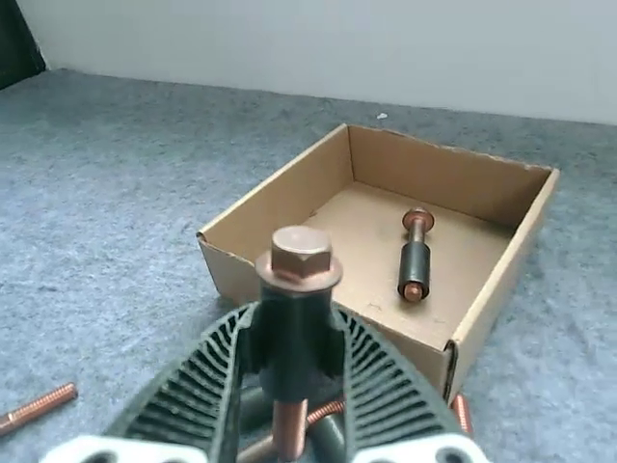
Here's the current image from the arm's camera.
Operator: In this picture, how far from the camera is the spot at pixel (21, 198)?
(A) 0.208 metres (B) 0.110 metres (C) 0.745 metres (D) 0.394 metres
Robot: D
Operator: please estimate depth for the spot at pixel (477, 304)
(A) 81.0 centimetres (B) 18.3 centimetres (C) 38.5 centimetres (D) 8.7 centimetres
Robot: B
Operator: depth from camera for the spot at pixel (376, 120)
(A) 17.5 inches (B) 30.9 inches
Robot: A
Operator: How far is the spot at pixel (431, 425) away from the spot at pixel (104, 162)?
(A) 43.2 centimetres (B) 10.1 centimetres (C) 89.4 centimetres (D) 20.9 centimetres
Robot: A
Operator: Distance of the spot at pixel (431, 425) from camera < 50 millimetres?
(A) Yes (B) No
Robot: B
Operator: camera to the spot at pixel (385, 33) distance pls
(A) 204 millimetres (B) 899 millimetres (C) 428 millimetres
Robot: C
